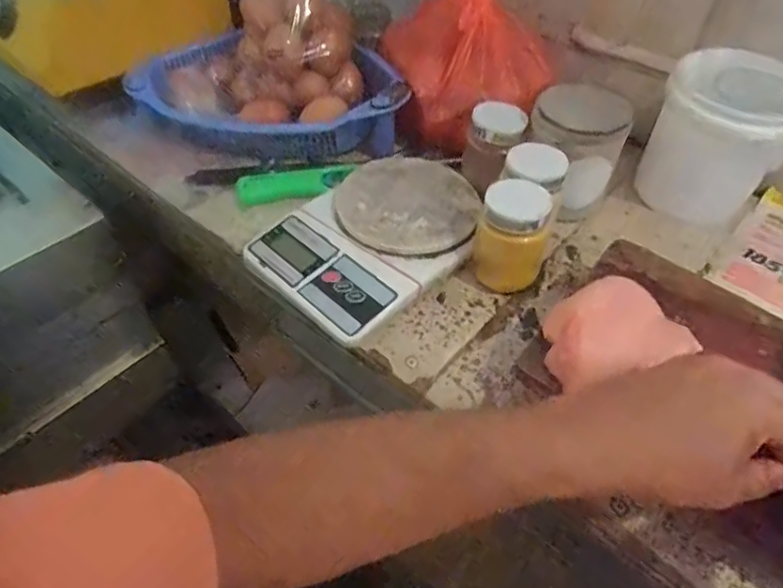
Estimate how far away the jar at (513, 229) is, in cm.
45.9
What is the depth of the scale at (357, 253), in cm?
48.5
